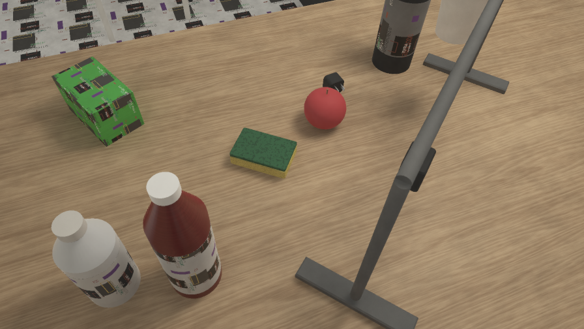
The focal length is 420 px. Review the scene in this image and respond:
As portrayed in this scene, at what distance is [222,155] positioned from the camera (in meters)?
0.68

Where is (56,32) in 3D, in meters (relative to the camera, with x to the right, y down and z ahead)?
(-1.121, -0.628, 1.993)

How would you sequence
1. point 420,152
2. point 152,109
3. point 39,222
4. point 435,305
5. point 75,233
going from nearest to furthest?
point 420,152, point 75,233, point 435,305, point 39,222, point 152,109

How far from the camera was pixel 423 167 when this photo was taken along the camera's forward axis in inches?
16.20

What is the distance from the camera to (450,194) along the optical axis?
0.65 m

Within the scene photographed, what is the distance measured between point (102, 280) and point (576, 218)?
659 mm

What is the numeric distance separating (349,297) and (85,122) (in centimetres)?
50.5

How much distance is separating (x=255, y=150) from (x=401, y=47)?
0.34 meters

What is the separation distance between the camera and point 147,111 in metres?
0.73

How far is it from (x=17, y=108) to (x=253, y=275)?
1.707ft

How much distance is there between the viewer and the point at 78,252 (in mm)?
433

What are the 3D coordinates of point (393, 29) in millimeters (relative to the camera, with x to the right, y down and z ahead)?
(179, -239, 739)

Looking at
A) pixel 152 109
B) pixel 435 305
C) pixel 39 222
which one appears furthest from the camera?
pixel 152 109

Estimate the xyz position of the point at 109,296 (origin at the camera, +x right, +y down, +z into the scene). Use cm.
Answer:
(-21.8, 15.7, 50.0)

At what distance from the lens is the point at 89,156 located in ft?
2.19

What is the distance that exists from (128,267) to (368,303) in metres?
0.30

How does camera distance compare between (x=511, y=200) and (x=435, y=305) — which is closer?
(x=435, y=305)

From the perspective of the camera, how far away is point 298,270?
55.2 centimetres

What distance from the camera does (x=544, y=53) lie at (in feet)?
2.84

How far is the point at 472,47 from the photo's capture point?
428 mm

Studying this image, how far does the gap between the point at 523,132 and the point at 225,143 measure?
51.4 cm

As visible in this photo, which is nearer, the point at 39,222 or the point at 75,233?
the point at 75,233

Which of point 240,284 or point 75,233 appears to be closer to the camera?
point 75,233
